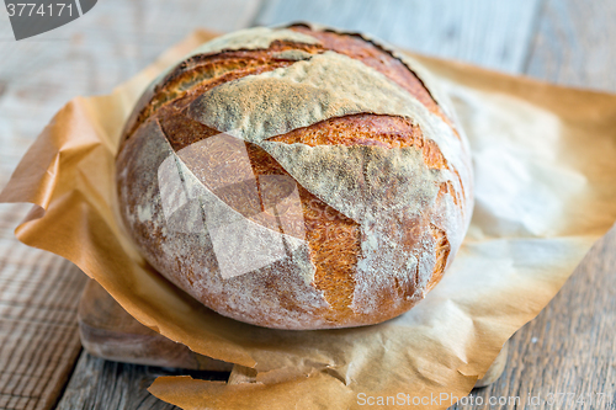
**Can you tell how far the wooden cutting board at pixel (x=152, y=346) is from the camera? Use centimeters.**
49.4 cm or so.

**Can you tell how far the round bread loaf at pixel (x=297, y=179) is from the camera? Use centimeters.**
45.5 cm or so.

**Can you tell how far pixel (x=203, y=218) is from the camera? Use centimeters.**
46.1 cm or so.

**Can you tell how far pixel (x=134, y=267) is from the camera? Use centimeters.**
52.2 cm or so.

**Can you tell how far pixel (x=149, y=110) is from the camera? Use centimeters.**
52.0 cm or so.

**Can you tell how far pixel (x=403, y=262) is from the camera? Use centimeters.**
46.6 cm or so.

